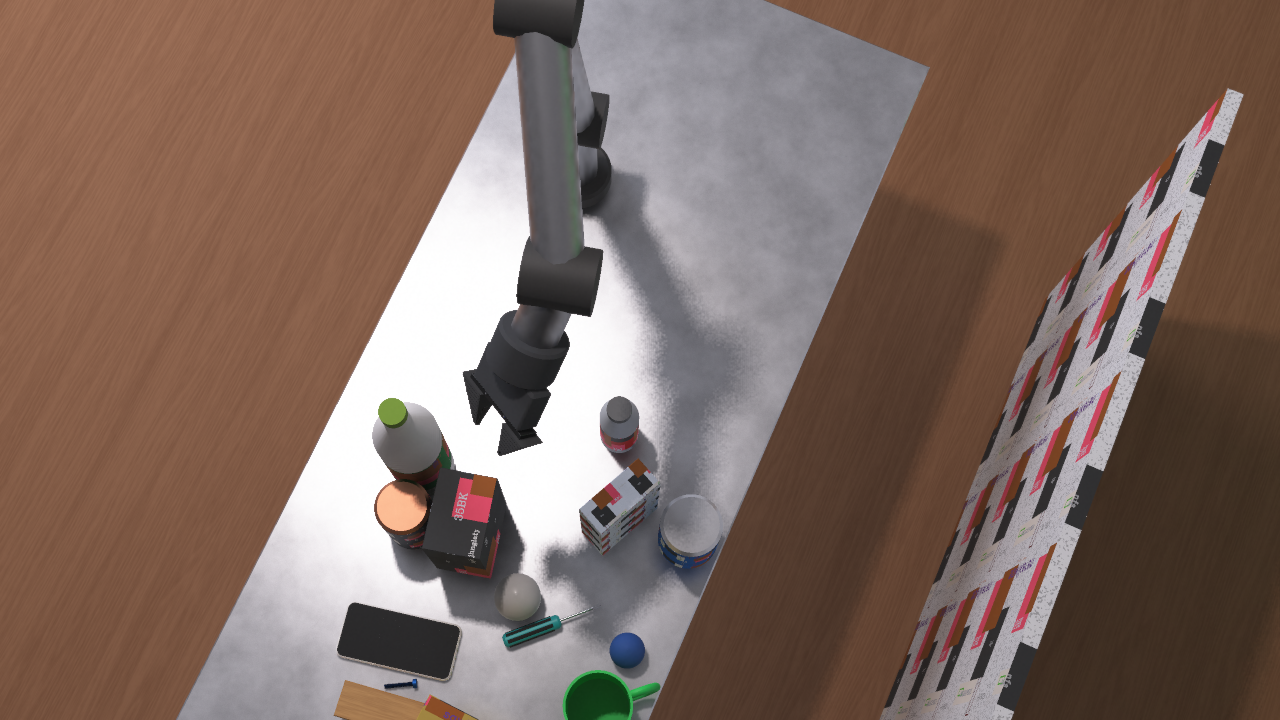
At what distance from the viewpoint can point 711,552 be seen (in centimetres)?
190.1

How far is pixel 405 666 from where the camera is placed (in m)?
1.93

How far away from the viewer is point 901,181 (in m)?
2.79

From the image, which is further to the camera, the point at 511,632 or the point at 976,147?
the point at 976,147

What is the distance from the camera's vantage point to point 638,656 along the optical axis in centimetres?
190.7

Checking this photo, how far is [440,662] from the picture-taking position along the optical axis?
1930 mm

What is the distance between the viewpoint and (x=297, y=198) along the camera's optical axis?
276.6cm

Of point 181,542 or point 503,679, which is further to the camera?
point 181,542

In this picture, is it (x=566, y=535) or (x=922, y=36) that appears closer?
(x=566, y=535)

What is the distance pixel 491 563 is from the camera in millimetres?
1938

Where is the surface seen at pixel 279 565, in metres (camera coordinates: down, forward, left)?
(0.252, 1.965, 0.442)

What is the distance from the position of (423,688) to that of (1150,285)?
0.99 m

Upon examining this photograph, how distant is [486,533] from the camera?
182.3cm

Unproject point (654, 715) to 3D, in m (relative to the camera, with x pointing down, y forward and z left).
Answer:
(0.565, 2.547, -0.023)

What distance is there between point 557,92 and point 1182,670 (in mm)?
1658

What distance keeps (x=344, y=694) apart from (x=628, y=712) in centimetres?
33.7

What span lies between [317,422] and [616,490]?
0.98m
